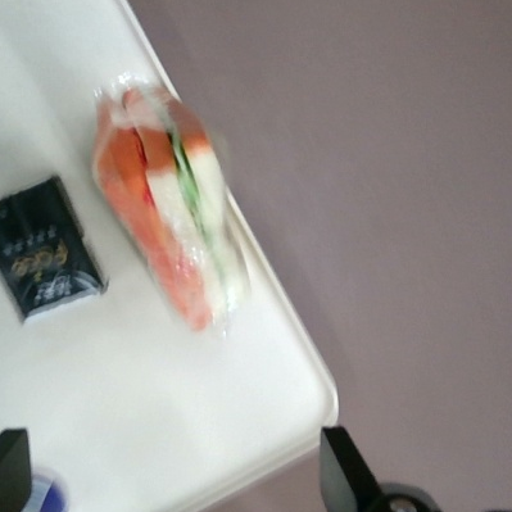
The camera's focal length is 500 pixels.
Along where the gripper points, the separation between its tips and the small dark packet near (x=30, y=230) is 0.13 m.
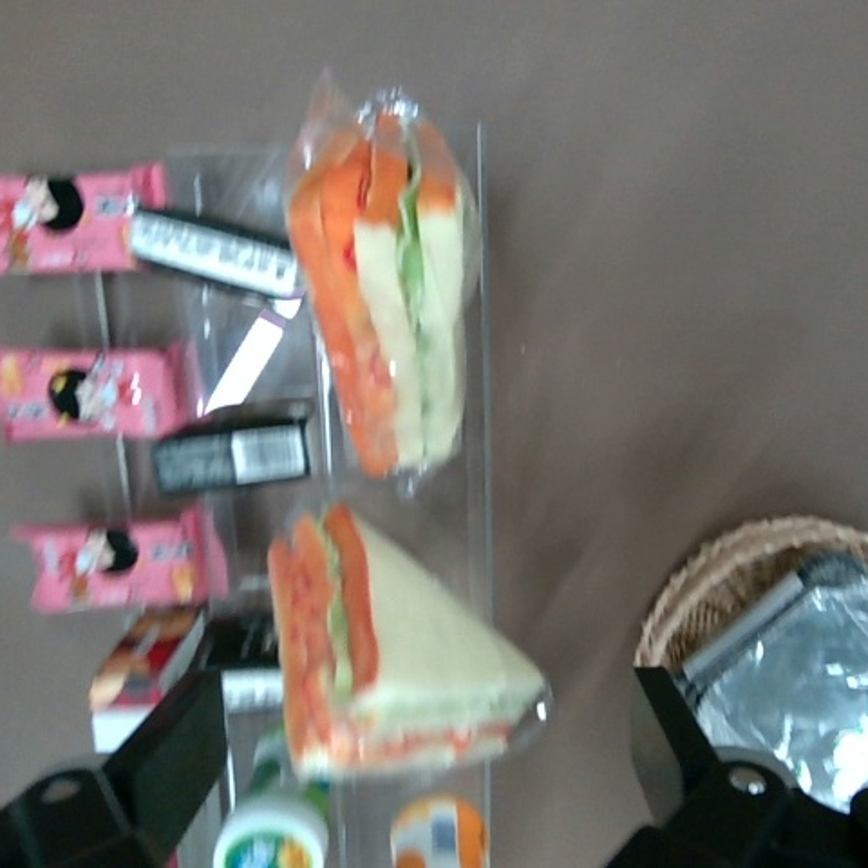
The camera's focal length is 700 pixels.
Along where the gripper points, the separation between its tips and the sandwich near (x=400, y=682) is 0.08 m.
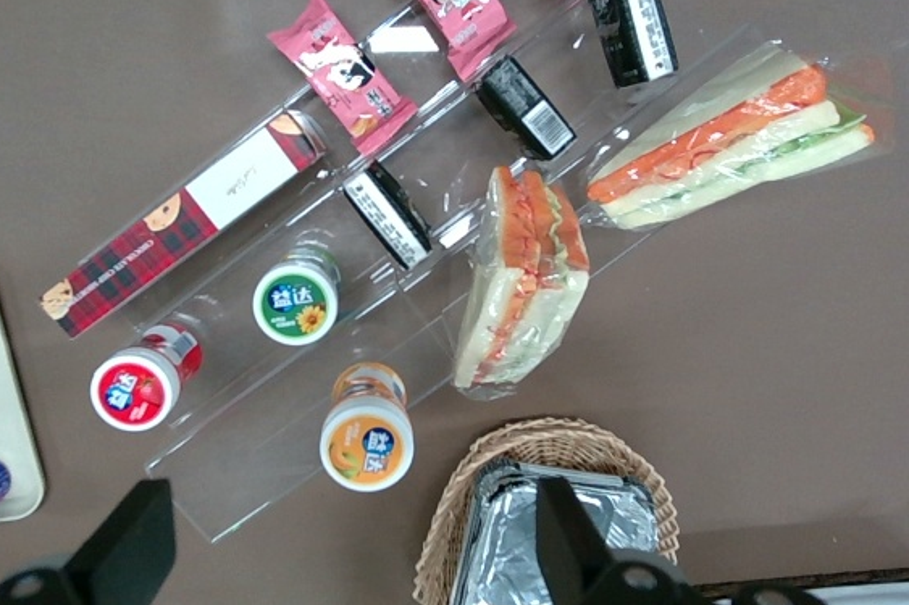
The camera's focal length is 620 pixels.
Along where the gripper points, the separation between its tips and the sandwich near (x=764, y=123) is 0.19 m.
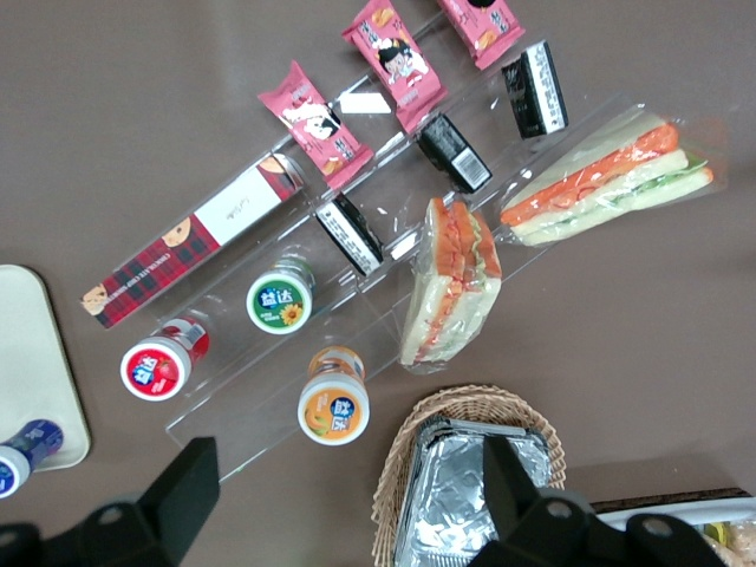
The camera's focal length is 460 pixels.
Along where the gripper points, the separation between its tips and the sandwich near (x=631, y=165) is 0.18 m.
